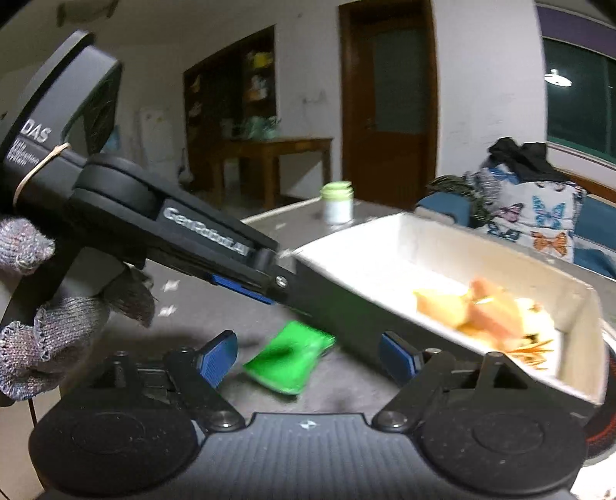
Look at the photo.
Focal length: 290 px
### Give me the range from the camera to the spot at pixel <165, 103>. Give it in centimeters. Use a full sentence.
The spot at pixel <165, 103> is at a depth of 352.1 centimeters.

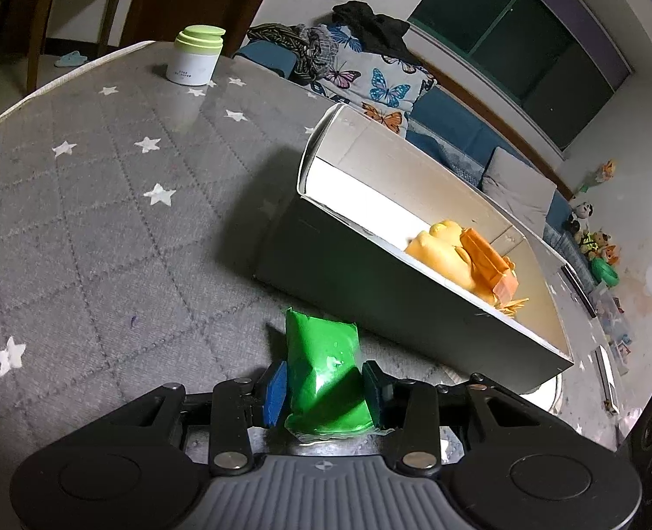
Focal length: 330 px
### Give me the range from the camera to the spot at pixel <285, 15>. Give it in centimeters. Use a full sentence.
The spot at pixel <285, 15> is at a depth of 145.9 centimeters.

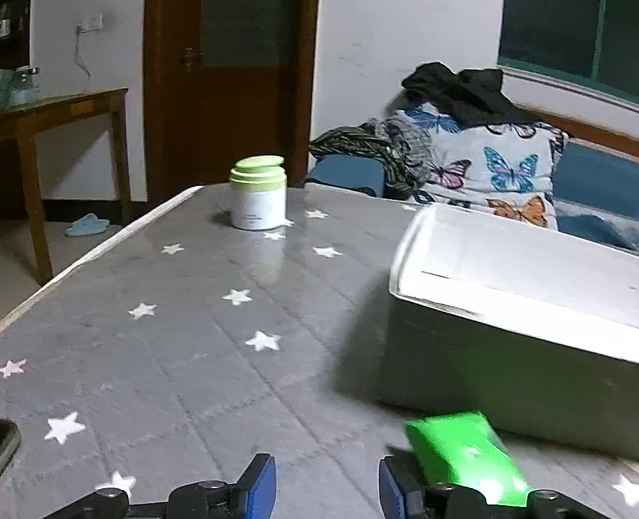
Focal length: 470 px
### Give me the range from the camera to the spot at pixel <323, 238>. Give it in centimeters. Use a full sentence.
The spot at pixel <323, 238> is at a depth of 51.0 centimeters.

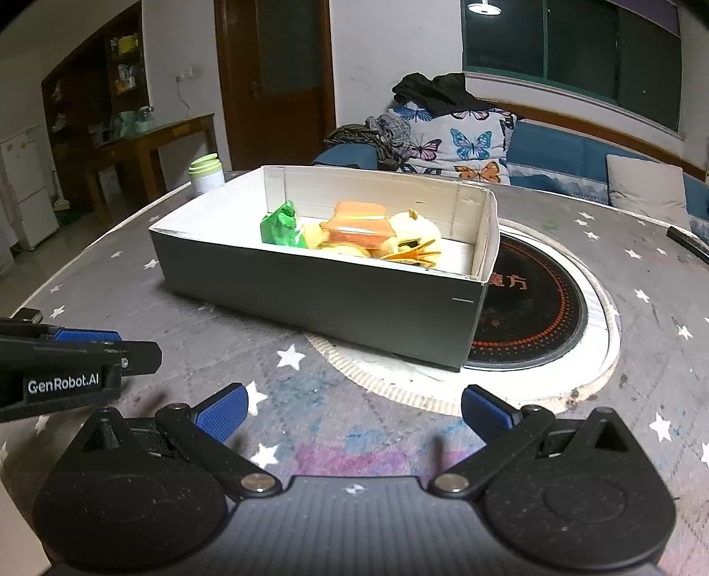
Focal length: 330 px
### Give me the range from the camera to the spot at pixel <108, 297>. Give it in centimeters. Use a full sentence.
The spot at pixel <108, 297> is at a depth of 30.1 centimeters.

